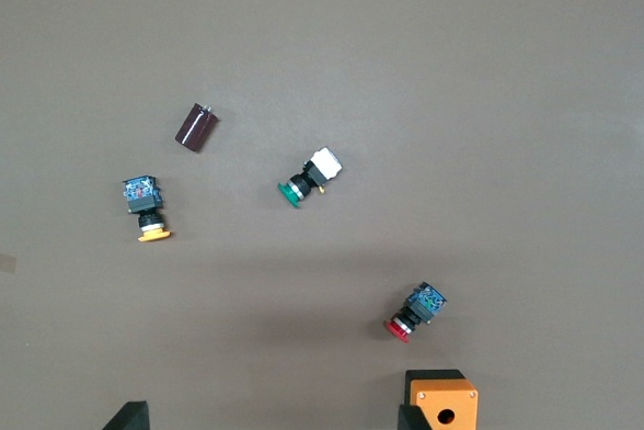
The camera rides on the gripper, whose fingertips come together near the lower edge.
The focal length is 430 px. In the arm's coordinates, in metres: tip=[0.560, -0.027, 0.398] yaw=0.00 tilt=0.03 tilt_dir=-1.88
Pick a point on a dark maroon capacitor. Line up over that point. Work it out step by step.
Dark maroon capacitor: pixel (200, 120)
Where the gripper would land: (296, 260)
Error right in the image ~ -0.111 m
Error up in the image ~ 0.177 m
Image right, in the arm's axes = (cos(yaw), sin(yaw)) = (cos(0.00), sin(0.00)) = (1.000, 0.000)
Image up, in the arm's axes = (-sin(yaw), cos(yaw)) = (0.000, 1.000)
Move = error right * image right + error up * image up = -0.111 * (1.000, 0.000) + 0.177 * (0.000, 1.000) = (-0.111, 0.177) m
New position = tip + move = (0.560, -0.027) + (-0.111, 0.177) = (0.449, 0.150) m
Length of the move = sqrt((-0.111)**2 + 0.177**2) = 0.209 m
Lined up before the move (within 0.02 m)? 0.209 >= 0.02, so no
